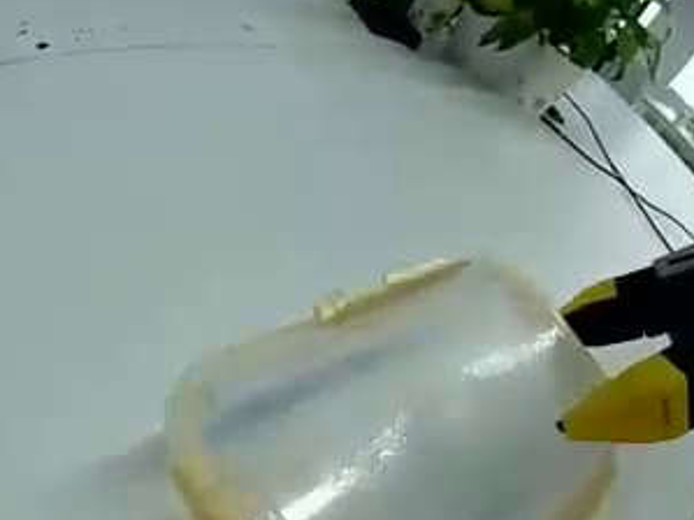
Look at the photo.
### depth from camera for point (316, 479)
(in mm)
About 123 millimeters.

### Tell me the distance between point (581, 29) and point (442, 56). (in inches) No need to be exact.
approx 8 inches

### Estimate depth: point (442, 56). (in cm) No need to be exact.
67 centimeters from the camera.

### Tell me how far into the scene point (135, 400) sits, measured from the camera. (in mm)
Somewhere near 176 millimeters.

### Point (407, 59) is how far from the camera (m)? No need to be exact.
Around 0.59 meters.

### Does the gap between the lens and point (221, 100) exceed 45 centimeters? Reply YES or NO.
NO

